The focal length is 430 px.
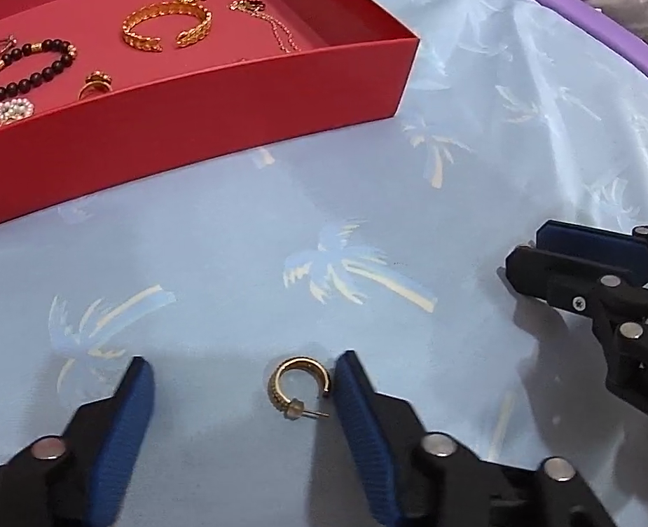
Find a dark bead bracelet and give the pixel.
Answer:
(24,66)

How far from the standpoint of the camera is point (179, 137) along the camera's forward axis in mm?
162

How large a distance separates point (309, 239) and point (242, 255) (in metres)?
0.026

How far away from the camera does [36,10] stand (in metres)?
0.241

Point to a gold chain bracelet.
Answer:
[166, 25]

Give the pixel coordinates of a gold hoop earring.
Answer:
[297, 389]

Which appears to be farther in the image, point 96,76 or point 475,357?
point 96,76

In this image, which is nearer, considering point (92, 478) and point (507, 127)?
point (92, 478)

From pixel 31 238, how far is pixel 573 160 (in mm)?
283

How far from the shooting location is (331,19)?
233mm

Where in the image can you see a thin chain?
[277, 26]

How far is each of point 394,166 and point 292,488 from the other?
0.142 metres

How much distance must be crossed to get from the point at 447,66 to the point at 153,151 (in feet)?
0.686

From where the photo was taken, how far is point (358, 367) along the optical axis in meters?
0.111

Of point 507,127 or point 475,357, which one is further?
point 507,127

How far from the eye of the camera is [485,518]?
59mm

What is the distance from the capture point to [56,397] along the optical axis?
10.9cm

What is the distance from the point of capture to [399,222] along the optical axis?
0.563ft

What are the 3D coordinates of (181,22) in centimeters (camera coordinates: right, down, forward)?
(-8.8, -16.1, 24.1)

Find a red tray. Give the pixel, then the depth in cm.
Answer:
(169, 133), 15.7 cm

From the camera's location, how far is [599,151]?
238mm

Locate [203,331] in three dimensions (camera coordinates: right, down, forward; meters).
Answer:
(-0.038, 0.022, 0.131)
